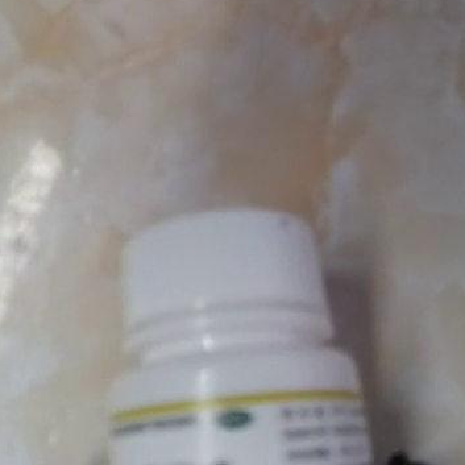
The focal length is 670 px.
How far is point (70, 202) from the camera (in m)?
0.121
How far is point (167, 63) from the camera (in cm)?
13.4
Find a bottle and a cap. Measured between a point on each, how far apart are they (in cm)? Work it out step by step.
Bottle: at (236, 382), depth ~ 7.4 cm
Cap: at (243, 257), depth ~ 8.4 cm
Difference in the image plane ~ 1.3 cm
Depth difference = 8.4 - 7.4 = 1.0 cm
Total distance = sqrt(difference in the image plane**2 + depth difference**2) = sqrt(1.3**2 + 1.0**2) = 1.6 cm
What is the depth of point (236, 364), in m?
0.075
